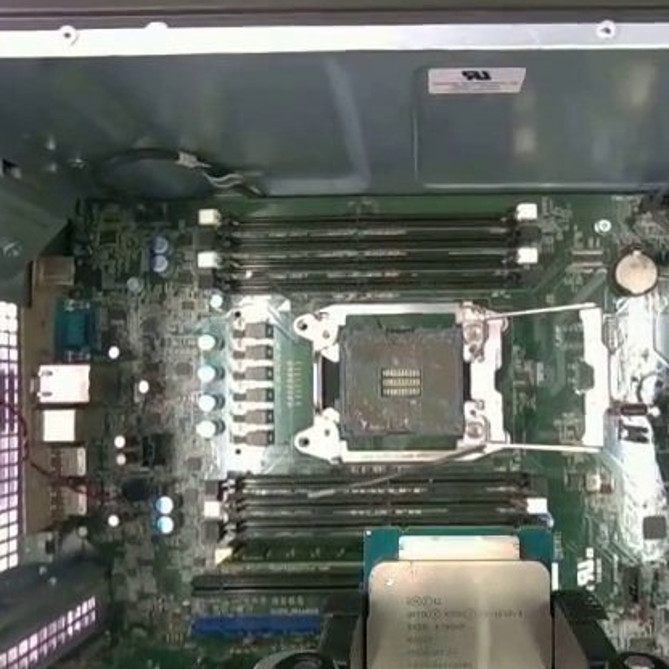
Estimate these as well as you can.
Set the gripper width for the open socket: how wide is it? 8.6 cm
The open socket at column 409, row 381 and the cpu at column 459, row 644: distance? 17.2 cm
What's the distance from my viewpoint to the board? 31.0 cm
